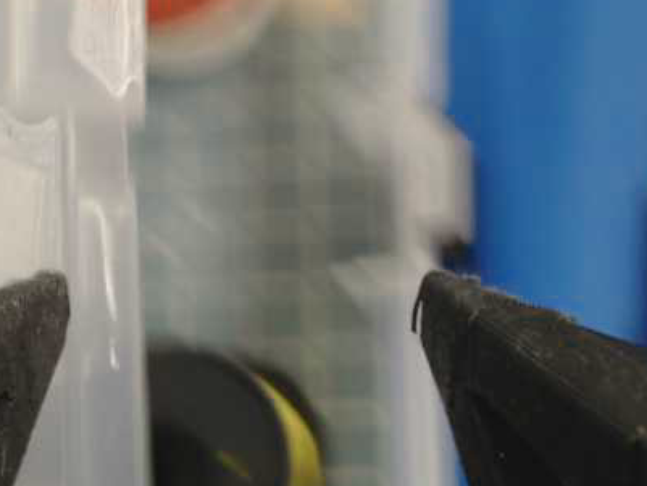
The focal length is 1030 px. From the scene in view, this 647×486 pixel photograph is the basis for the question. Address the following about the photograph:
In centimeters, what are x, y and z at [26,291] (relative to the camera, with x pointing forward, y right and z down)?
(14.9, -4.4, 0.7)

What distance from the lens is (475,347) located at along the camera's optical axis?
0.456 ft

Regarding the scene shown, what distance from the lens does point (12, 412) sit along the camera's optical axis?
14.1 cm

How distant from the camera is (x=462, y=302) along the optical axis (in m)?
0.147

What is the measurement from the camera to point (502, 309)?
0.142 meters

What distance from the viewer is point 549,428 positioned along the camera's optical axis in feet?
0.372

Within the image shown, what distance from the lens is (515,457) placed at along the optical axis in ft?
0.450

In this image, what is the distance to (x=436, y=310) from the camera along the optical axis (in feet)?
0.518

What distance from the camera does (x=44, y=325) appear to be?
153mm

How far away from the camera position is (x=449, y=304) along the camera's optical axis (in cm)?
15.1
